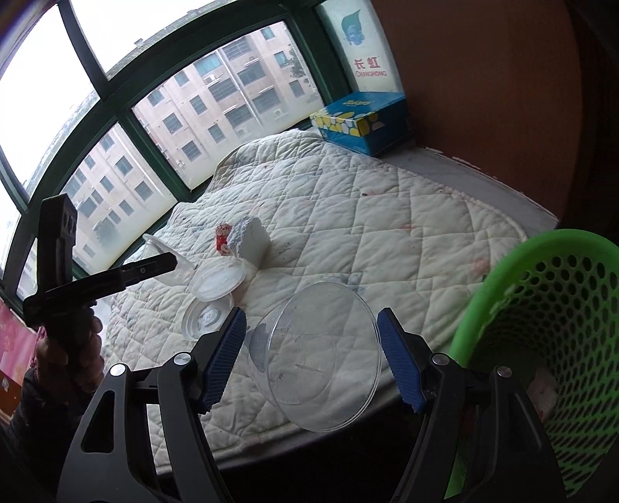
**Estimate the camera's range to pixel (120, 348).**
36.6 centimetres

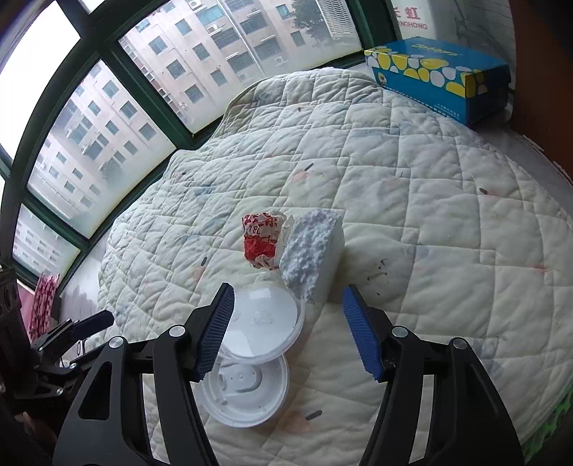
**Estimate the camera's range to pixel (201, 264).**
26.9 centimetres

